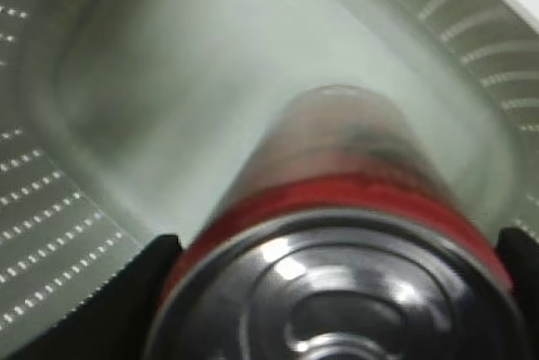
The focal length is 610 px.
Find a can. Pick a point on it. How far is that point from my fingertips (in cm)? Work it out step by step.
Where the fingertips would meet: pixel (342, 282), depth ≈ 12.1 cm
Can: pixel (338, 334), depth ≈ 8.4 cm
Ahead = object depth - fingertip depth = 8.4 - 12.1 = -3.7 cm
Right of the fingertips ≈ 0.0 cm
Down from the fingertips ≈ -0.1 cm
Straight-line distance = sqrt(ahead^2 + right^2 + down^2) = sqrt((-3.7)^2 + 0.0^2 + (-0.1)^2) = 3.7 cm
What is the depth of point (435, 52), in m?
0.291
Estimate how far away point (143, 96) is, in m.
0.307
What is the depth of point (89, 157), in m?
0.309
